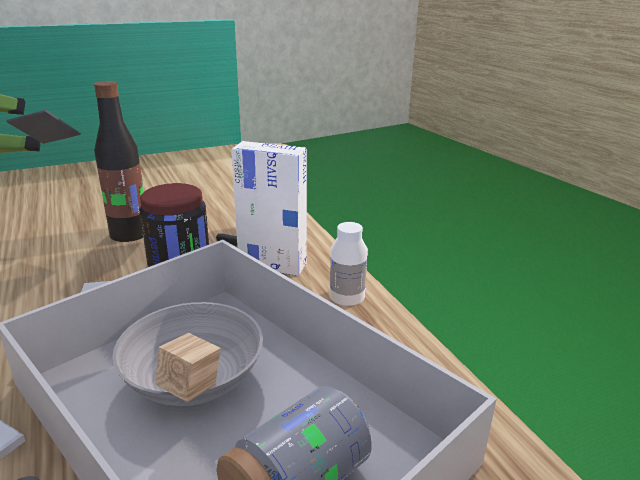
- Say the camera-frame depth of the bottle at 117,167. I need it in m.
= 0.783
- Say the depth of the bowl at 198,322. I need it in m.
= 0.605
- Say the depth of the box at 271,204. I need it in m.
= 0.716
